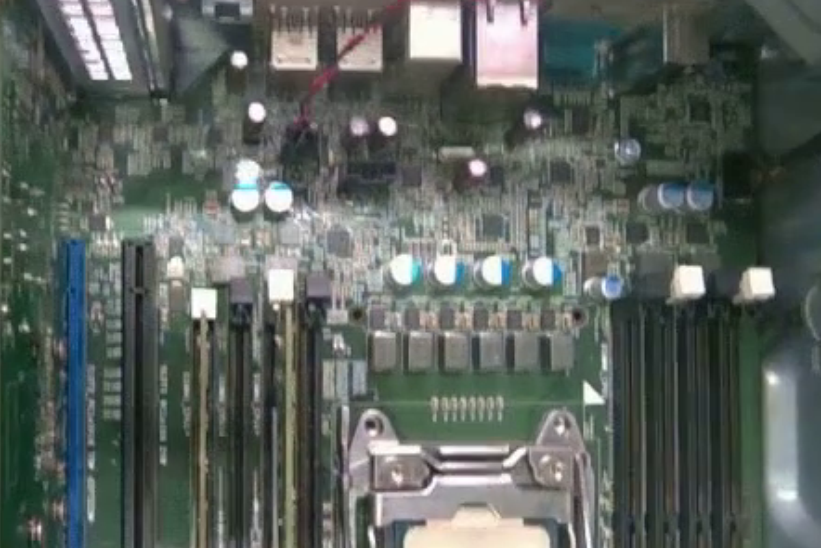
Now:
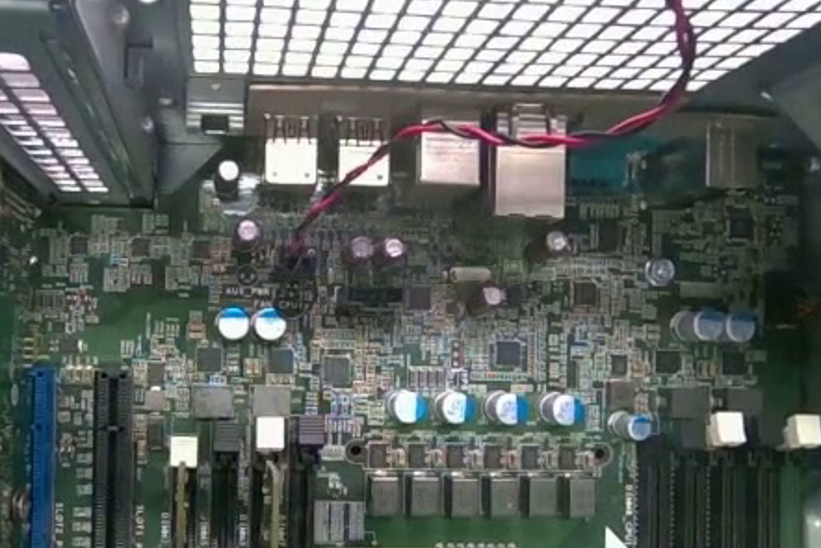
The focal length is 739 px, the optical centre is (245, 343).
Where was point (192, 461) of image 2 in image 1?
[212, 313]
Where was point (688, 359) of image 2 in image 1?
[654, 230]
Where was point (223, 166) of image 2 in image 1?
[234, 57]
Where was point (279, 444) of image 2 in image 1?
[289, 296]
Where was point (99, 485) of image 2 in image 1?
[128, 345]
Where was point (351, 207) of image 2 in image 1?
[349, 95]
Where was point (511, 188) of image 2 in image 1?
[491, 63]
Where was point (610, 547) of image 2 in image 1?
[588, 400]
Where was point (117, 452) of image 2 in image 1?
[143, 314]
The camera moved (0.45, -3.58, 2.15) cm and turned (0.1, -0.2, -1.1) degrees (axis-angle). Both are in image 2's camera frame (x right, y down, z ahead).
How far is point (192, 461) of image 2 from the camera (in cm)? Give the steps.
Match in image 1: (212, 313)
Lens distortion: small
Corrected for the turn = (212, 313) rotated by (-0.1, 0.2, 1.1) degrees = (215, 314)
Shift in y = 314 − 461 = -147 px
Pixels from centre = 314 − 343 = -29 px
Depth = (focal length × move down − pixels from centre × move ahead) / shift = (739 × (-3.58) − (-29) × 2.15) / (-147) = (-2645.62 − (-62.35)) / (-147) = -2583.27 / (-147) = 17.6 cm
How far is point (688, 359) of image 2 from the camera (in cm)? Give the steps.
Match in image 1: (654, 230)
Lens distortion: small
Corrected for the turn = (654, 230) rotated by (-0.1, 0.2, 1.1) degrees = (659, 239)
Shift in y = 239 − 359 = -120 px
Pixels from centre = 239 − 343 = -104 px
Depth = (focal length × move down − pixels from centre × move ahead) / shift = (739 × (-3.58) − (-104) × 2.15) / (-120) = (-2645.62 − (-223.6)) / (-120) = -2422.02 / (-120) = 20.2 cm
